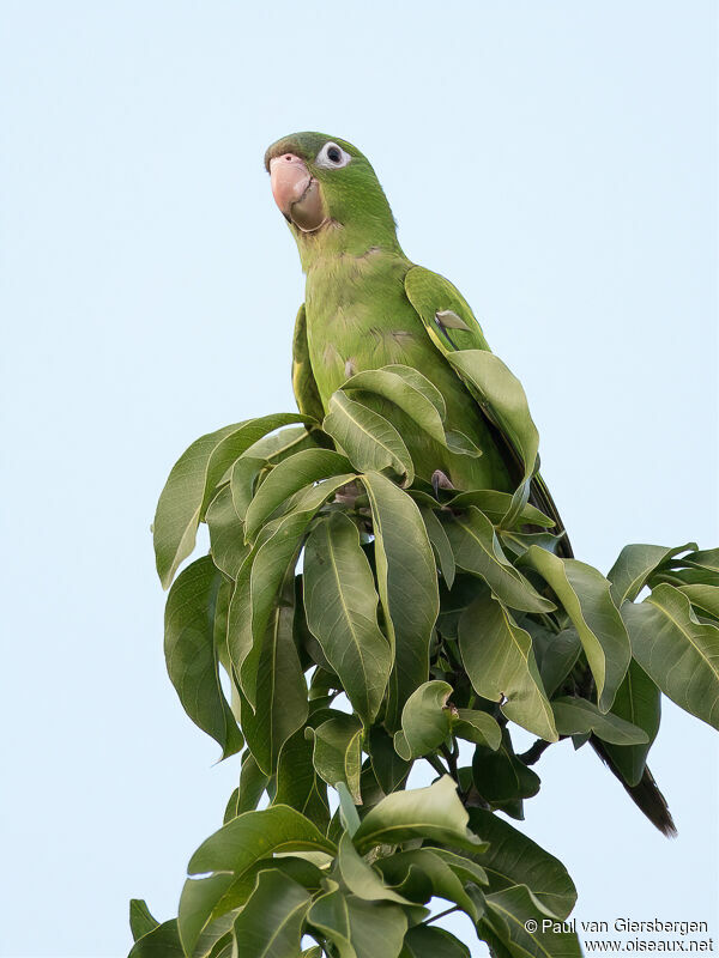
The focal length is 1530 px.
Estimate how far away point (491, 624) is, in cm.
49.8
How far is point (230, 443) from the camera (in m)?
0.519
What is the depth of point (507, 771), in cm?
50.9
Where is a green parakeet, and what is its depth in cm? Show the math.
Position in the image: (390, 329)
Edges: (284, 138), (672, 828)
Size in pixels = √((672 − 284)² + (828 − 138)²) = 792 px
True size ≈ 33.1 cm
Distance = focal length × true size ÷ size in pixels = 1530 × 33.1 ÷ 792 = 63.9 cm
